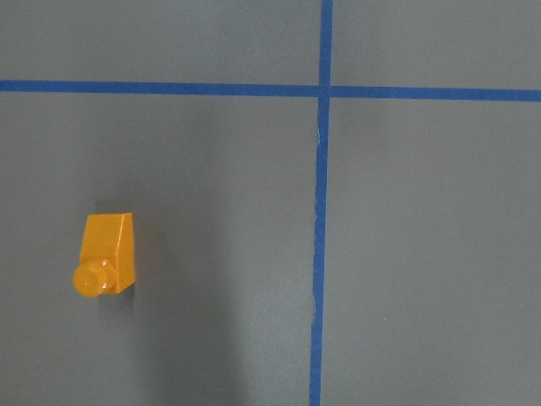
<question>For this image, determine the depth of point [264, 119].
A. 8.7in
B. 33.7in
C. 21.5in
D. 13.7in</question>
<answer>D</answer>
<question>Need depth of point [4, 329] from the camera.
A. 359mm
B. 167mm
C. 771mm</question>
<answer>A</answer>
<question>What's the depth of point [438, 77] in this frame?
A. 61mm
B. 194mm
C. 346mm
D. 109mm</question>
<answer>C</answer>
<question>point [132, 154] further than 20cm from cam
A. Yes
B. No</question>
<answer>A</answer>
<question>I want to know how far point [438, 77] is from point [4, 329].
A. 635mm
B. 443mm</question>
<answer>B</answer>
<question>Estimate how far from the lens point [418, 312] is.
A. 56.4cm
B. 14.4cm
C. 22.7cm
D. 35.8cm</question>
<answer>D</answer>
